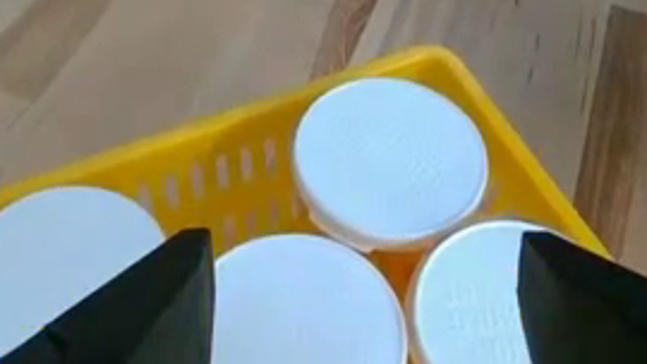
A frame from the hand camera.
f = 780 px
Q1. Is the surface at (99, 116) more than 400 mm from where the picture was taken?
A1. no

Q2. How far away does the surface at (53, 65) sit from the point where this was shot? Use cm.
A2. 27.4 cm

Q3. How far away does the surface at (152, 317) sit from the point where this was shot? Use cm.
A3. 7.9 cm

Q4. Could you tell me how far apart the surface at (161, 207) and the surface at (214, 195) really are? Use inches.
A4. 0.6 in

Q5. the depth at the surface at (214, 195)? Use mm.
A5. 205 mm

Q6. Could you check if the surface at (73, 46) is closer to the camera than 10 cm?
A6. no

